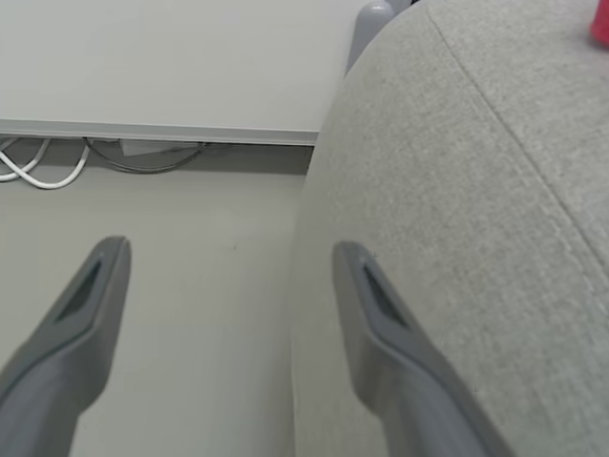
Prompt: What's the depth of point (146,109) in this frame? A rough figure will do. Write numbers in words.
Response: five hundred ninety-four millimetres

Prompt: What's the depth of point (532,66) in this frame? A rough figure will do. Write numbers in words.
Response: one hundred ninety-nine millimetres

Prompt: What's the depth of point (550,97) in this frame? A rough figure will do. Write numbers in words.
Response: one hundred eighty-two millimetres

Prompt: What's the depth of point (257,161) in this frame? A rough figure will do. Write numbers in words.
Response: seven hundred twenty millimetres

